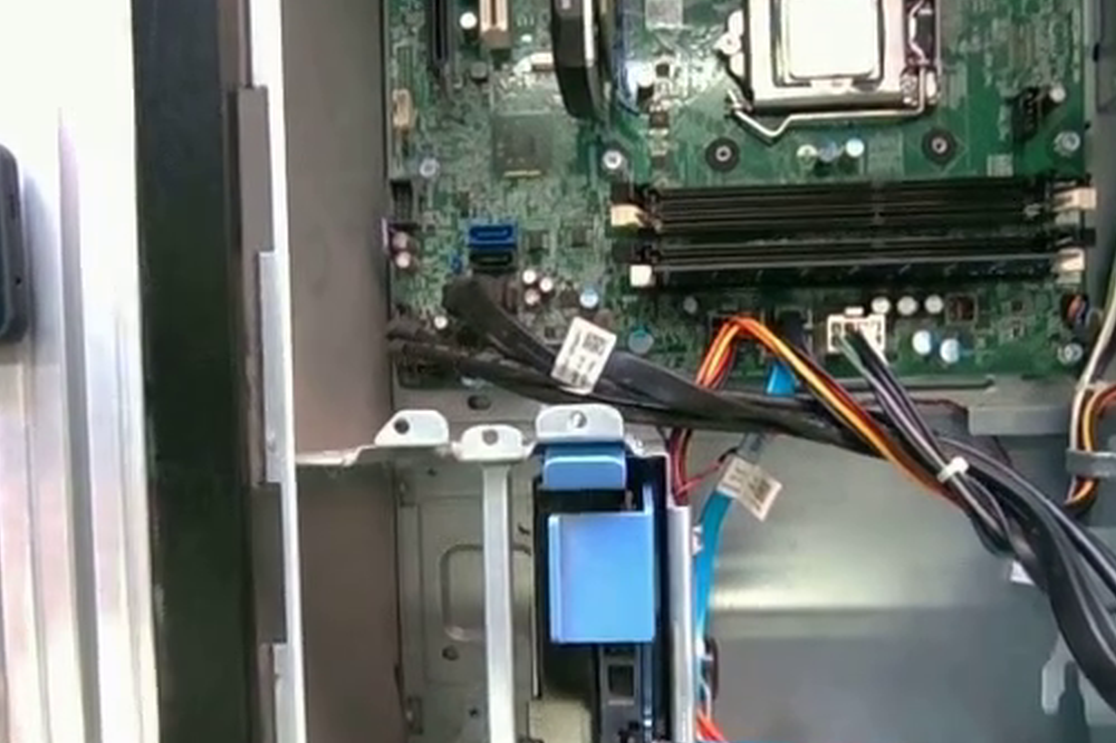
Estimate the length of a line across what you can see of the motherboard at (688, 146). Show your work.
Physical span: about 24.2 cm
Edges: (389, 146), (1083, 146)
Span in pixels = 1083 - 389 = 694 px
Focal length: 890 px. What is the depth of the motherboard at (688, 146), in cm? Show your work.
Depth = focal length * physical span / span in pixels = 890 * 24.2 / 694 = 31.0 cm
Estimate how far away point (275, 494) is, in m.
0.17
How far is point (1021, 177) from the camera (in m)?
0.30
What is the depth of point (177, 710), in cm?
16.7
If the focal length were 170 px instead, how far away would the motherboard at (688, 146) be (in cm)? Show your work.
Depth = focal length * physical span / span in pixels = 170 * 24.2 / 694 = 5.9 cm
